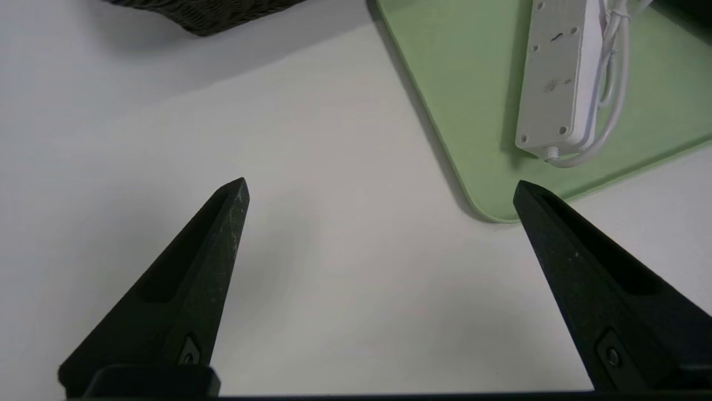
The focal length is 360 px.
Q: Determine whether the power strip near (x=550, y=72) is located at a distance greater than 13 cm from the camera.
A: Yes.
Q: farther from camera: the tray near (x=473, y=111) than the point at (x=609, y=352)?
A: Yes.
